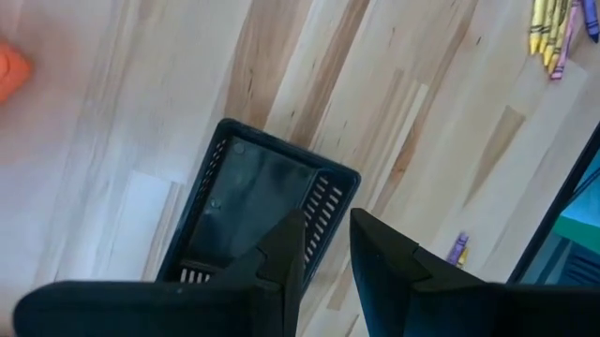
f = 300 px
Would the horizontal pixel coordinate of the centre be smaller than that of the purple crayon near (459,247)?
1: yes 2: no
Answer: 1: yes
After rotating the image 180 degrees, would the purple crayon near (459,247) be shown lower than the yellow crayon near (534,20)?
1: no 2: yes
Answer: 1: no
